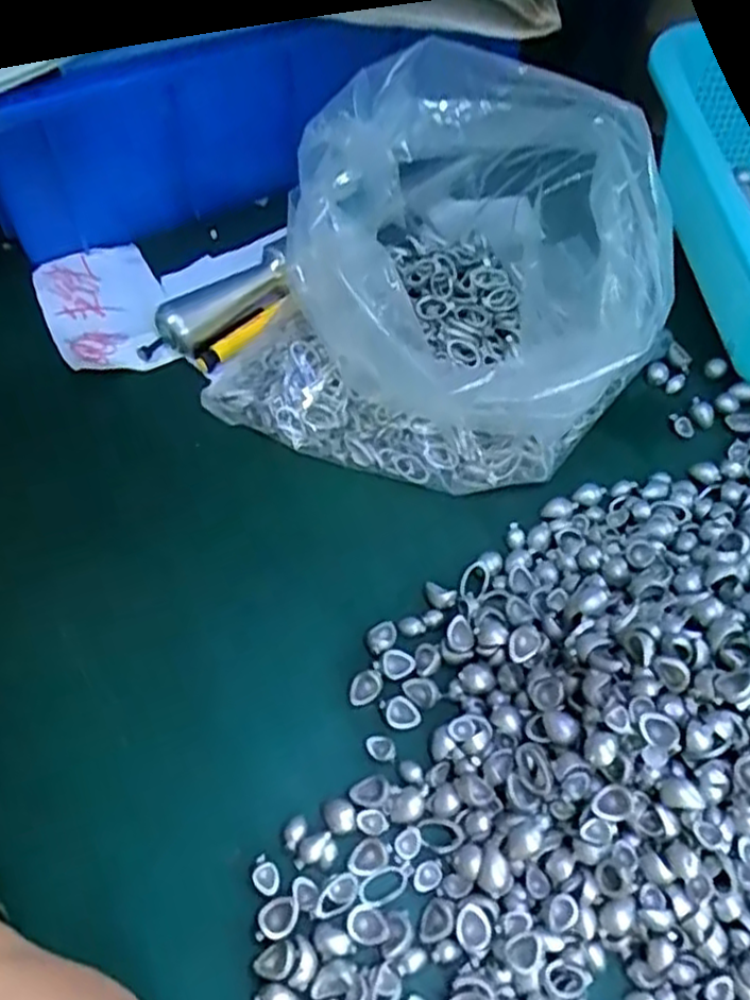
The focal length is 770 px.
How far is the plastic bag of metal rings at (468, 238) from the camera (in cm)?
29.3
